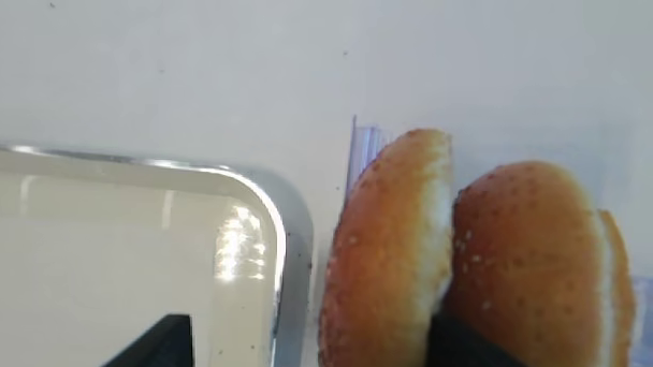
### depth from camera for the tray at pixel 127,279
Around 22.4 cm.

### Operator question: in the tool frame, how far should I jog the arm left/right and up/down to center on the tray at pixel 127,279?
The gripper should go 7.8 cm left and 2.9 cm down.

